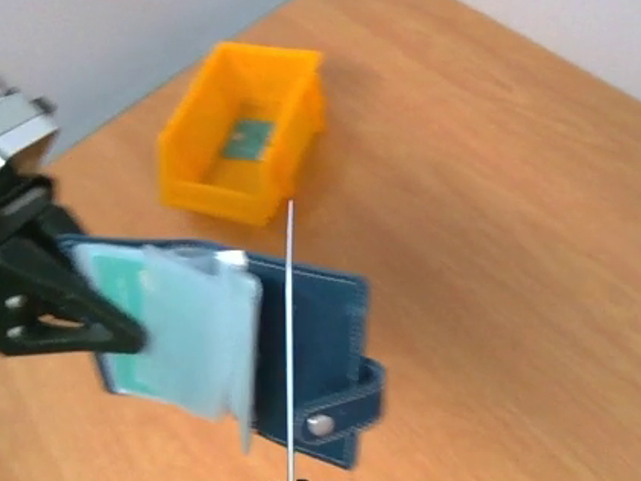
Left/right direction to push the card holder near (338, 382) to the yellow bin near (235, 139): left.
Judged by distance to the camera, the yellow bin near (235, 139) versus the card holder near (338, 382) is farther.
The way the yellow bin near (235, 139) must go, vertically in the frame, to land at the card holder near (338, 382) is down.
